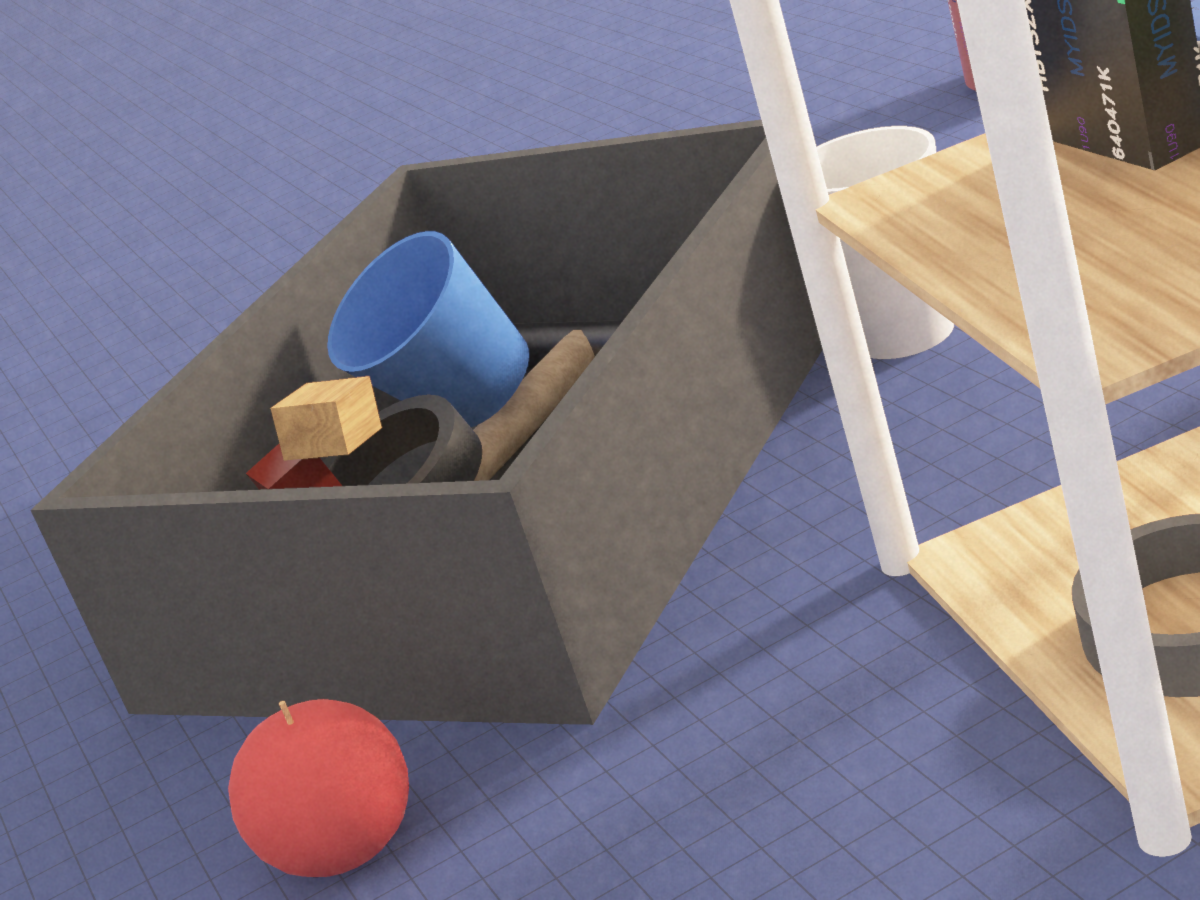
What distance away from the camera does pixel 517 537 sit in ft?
2.813

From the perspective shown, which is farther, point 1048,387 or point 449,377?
point 449,377

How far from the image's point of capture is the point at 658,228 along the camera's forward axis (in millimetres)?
1197

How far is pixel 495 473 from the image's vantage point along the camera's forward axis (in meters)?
1.120

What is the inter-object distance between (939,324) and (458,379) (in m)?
0.259

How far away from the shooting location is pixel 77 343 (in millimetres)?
1507

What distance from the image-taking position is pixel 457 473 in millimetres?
1008

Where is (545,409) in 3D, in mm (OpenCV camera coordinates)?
(-30, -22, 1151)

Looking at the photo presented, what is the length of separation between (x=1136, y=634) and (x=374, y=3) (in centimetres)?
159.7

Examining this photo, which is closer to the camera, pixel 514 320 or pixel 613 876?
pixel 613 876

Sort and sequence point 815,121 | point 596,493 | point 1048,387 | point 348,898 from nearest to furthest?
point 1048,387 < point 348,898 < point 596,493 < point 815,121

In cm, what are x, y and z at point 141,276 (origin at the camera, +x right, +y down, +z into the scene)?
(-35.2, -13.3, 159.6)

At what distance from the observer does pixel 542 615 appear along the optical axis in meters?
0.876

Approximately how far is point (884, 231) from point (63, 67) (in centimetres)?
167.6

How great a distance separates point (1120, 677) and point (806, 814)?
0.522 feet

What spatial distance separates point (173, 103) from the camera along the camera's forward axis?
79.59 inches

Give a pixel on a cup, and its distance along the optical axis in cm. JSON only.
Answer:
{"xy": [447, 343], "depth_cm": 108.2}

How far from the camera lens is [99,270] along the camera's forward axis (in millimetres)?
1638
